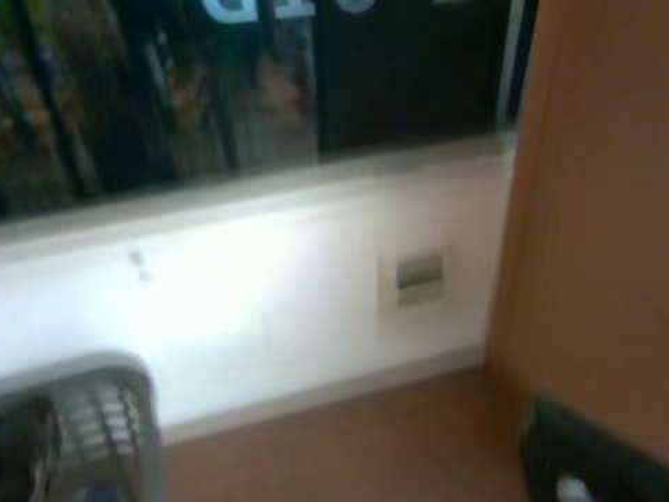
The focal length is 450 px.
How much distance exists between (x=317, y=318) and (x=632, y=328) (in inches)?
16.21

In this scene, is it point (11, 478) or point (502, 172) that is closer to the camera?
point (11, 478)

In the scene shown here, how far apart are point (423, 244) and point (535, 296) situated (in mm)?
197

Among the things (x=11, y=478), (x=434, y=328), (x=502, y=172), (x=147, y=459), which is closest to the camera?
(x=11, y=478)

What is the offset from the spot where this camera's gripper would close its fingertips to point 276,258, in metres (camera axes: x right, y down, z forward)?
(-0.073, -0.024, 0.539)

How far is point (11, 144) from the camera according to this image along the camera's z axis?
546mm

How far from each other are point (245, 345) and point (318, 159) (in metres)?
0.31

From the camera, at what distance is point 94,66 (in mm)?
541

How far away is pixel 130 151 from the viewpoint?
601 millimetres

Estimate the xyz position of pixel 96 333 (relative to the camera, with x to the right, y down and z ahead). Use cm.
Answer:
(-32.9, 11.5, 59.6)

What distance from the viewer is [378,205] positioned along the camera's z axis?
2.128ft

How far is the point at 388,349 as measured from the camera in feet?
2.63

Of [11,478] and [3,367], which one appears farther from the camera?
[3,367]

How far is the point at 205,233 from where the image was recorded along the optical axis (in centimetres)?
58.0

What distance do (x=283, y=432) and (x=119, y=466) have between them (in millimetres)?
278

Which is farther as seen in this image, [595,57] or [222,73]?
[222,73]

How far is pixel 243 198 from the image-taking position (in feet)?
1.93

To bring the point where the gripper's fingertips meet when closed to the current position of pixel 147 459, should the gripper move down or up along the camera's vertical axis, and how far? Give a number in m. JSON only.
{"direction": "down", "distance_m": 0.161}

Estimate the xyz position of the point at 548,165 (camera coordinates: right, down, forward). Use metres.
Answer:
(0.293, -0.118, 0.652)

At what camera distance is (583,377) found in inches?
26.74

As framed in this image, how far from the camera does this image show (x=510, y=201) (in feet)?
2.35

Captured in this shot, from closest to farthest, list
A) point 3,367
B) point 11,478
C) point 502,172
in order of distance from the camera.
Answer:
1. point 11,478
2. point 3,367
3. point 502,172

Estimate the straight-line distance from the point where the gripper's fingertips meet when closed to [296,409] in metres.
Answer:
0.75

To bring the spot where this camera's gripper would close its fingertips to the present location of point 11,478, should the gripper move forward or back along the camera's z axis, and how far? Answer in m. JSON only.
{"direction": "back", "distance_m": 0.021}

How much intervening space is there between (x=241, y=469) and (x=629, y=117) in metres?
0.70

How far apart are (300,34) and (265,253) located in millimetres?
303

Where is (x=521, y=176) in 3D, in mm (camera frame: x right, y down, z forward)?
(272, -109, 688)
